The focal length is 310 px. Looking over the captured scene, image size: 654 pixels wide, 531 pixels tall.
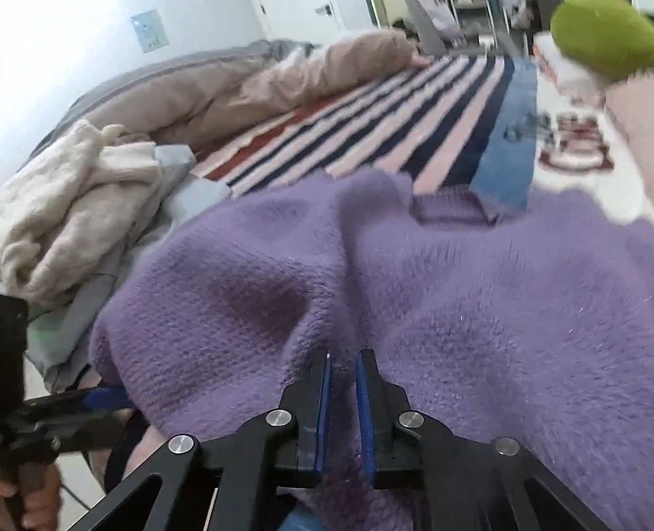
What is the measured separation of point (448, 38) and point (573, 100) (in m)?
1.302

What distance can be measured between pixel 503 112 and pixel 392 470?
0.612 meters

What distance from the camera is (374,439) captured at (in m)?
0.069

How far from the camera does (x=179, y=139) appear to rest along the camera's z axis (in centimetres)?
67.6

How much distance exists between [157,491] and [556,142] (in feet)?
1.773

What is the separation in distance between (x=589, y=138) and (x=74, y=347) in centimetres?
76.2

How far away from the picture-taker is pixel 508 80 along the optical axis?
2.059ft

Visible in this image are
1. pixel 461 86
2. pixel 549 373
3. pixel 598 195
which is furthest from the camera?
pixel 461 86

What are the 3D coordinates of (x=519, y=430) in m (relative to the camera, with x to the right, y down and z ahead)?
(0.074, 0.063, 0.092)

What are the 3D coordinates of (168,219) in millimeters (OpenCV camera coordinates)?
(-221, -65, 394)

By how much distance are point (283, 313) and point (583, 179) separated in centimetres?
38.1

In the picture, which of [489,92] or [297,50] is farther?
[297,50]

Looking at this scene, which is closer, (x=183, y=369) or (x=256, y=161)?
(x=183, y=369)

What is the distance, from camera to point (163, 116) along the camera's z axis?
0.586 m

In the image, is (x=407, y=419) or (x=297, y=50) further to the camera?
(x=297, y=50)

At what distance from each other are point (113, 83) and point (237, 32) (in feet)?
9.830

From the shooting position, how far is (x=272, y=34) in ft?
9.405

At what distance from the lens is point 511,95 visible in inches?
20.93

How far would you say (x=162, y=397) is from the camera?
13.6 cm

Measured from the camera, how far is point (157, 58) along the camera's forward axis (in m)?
1.983

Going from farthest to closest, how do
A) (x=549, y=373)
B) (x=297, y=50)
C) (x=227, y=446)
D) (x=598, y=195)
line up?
1. (x=297, y=50)
2. (x=598, y=195)
3. (x=549, y=373)
4. (x=227, y=446)

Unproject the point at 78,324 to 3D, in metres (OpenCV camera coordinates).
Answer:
(-0.294, 0.064, 0.278)

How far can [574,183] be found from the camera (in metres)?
0.278
